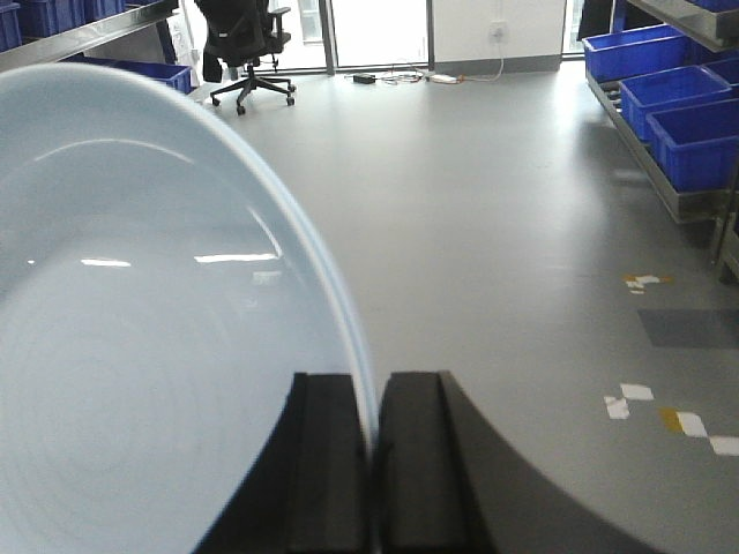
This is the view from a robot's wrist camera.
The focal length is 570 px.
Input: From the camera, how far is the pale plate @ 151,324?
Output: 0.5 ft
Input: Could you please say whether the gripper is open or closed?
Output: The gripper looks closed or nearly closed, with its dark fingers close together.
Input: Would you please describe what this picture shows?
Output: A large pale, round object fills the left side of the view in front of dark gripper fingers, with a grey floor, shelves of blue bins and a black office chair beyond.
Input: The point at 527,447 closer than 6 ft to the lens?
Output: yes
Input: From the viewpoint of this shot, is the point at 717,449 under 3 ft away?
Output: no
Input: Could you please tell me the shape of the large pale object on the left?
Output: Round, with a curved rim
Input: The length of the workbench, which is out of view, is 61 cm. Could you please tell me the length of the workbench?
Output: The workbench is 61 cm long.
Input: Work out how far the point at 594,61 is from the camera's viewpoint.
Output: 10.2 ft
